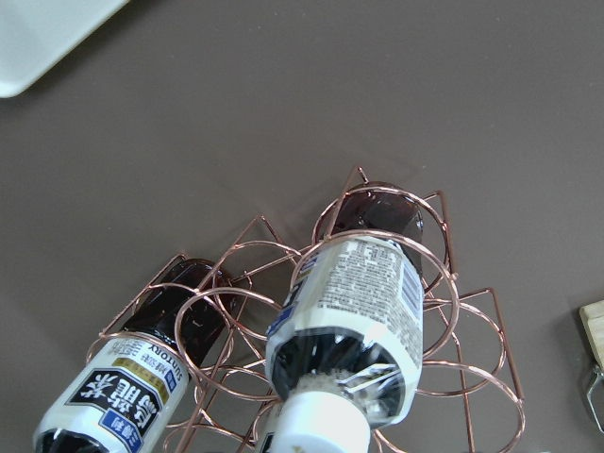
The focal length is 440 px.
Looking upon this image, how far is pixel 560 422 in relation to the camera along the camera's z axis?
0.421m

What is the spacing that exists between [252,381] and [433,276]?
0.216 meters

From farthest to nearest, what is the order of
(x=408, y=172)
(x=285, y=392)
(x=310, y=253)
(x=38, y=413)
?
(x=38, y=413)
(x=408, y=172)
(x=310, y=253)
(x=285, y=392)

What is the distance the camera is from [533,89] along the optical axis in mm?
289

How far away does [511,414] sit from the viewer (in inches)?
16.71

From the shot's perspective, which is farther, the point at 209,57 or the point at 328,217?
the point at 328,217

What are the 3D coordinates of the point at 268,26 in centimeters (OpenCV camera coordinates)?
(-2.3, -13.2, 29.1)

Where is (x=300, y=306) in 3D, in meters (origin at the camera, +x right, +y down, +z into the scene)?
(-0.001, 0.032, 0.173)

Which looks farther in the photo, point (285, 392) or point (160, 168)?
point (160, 168)

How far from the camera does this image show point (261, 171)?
0.339m

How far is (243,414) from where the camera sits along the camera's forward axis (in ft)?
1.544

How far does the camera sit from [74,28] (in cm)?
30.4

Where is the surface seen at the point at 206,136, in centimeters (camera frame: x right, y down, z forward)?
(-7.4, -6.8, 33.2)

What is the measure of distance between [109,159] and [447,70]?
0.263 m

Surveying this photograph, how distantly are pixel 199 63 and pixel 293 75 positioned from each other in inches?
2.66

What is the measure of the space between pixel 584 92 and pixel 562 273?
142 mm

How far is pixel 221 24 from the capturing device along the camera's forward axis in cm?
29.4

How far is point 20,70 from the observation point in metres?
0.322

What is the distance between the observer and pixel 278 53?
0.978 feet

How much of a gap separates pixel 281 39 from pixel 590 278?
30.0cm

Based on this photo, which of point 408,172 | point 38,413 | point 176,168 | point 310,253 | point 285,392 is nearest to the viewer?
point 285,392

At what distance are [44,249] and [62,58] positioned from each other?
0.177 metres

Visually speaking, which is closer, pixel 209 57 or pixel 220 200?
pixel 209 57
